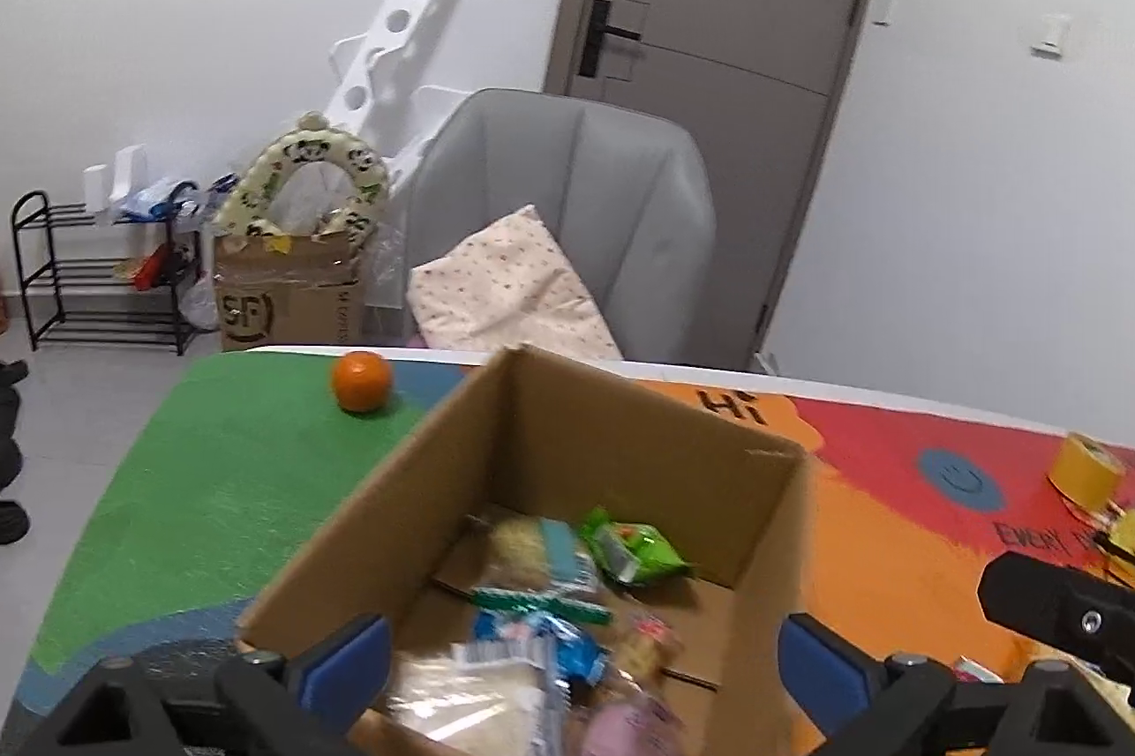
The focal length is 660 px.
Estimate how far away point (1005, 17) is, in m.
0.990
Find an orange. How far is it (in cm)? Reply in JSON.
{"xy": [362, 382], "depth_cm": 41.8}
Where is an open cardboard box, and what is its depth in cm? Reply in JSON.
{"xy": [757, 512], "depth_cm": 32.2}
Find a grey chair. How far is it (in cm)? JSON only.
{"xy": [567, 213], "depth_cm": 102.5}
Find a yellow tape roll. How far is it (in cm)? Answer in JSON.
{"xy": [1086, 470], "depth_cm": 52.5}
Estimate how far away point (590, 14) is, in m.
1.516
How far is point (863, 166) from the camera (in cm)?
162.0
